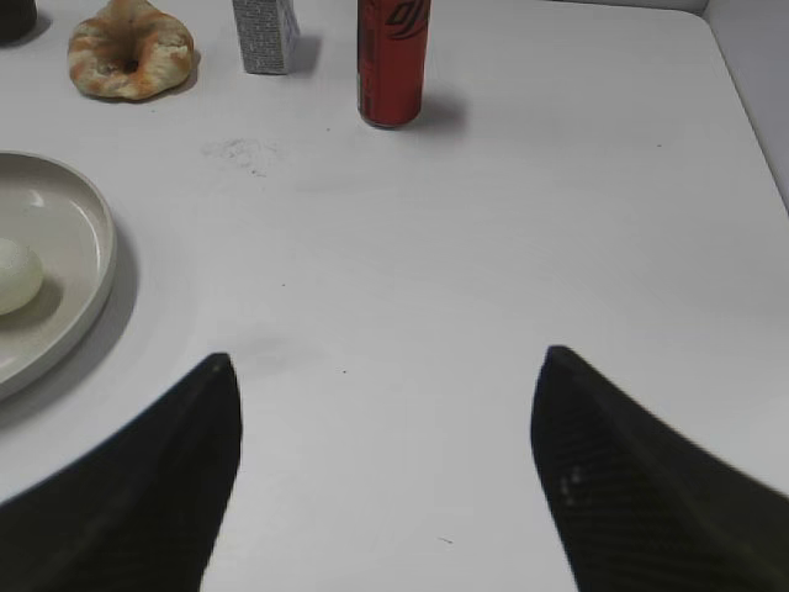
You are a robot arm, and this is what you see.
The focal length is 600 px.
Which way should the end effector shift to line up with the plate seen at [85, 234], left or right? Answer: left
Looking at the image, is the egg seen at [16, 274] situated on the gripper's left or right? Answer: left
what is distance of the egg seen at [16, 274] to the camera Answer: 380 millimetres
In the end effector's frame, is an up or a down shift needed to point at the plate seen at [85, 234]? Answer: down
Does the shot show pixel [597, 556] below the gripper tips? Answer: yes
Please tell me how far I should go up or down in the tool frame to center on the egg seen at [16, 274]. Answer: 84 millimetres down
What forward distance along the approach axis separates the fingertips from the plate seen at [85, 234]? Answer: 313 millimetres
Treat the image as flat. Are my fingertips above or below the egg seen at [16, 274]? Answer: below
